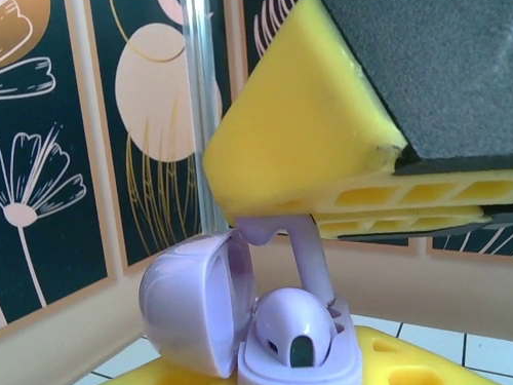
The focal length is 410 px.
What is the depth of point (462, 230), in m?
0.114
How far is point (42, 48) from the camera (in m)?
0.541
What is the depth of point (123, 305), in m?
0.686
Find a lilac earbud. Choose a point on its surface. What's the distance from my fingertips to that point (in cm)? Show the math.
Where the fingertips would meet: at (300, 348), depth ≈ 9.4 cm
Lilac earbud: at (294, 326), depth ≈ 6.7 cm
Ahead = object depth − fingertip depth = 6.7 − 9.4 = -2.7 cm
Right of the fingertips ≈ -0.1 cm
Down from the fingertips ≈ -1.3 cm
Total distance = √(ahead² + right² + down²) = √((-2.7)² + (-0.1)² + (-1.3)²) = 3.0 cm
